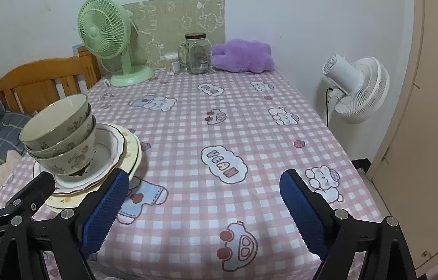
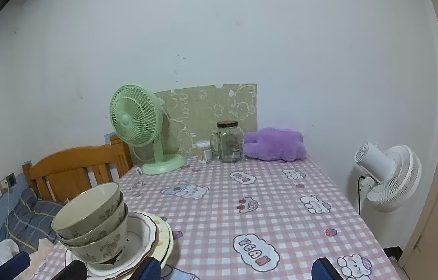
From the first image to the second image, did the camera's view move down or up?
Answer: up
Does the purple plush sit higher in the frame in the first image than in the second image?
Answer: yes
